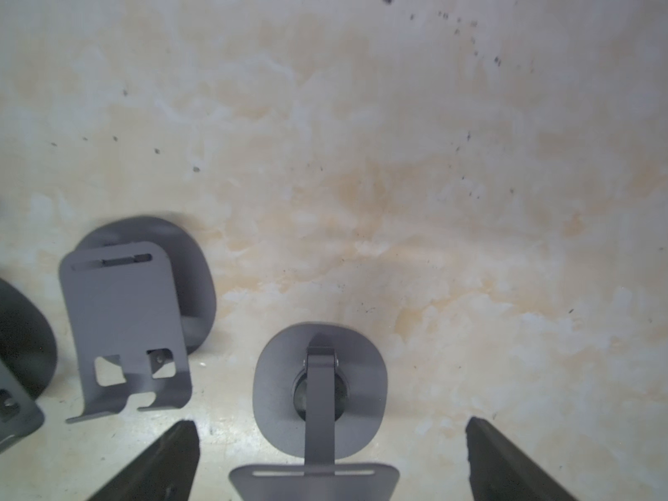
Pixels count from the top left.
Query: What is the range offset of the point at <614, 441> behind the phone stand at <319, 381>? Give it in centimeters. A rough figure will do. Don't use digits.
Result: three centimetres
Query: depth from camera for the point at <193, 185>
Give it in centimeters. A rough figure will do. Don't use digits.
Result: sixteen centimetres
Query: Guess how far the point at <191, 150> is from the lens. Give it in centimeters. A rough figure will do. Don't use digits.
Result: sixteen centimetres
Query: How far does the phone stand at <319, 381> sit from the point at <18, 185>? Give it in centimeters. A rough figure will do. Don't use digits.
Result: nineteen centimetres
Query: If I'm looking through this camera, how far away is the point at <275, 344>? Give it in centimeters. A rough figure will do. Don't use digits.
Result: seventeen centimetres
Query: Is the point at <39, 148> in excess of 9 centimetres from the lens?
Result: yep
